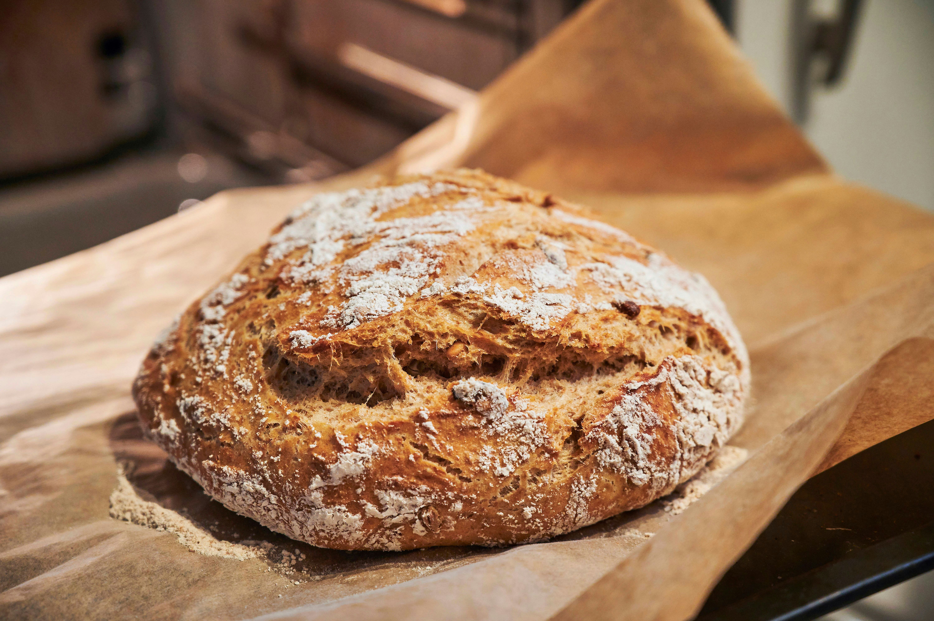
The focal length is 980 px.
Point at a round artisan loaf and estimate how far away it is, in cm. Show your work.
Pixel: (446, 371)
Edge pixels: (133, 389), (745, 357)
Size in pixels = √((745 - 133)² + (389 - 357)²) = 613 px
Physical size ≈ 23.0 cm
Distance = focal length · physical size / size in pixels = 980 · 23.0 / 613 = 36.8 cm
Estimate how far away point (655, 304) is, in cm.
38.5
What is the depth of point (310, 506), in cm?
34.7
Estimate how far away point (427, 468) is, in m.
0.344
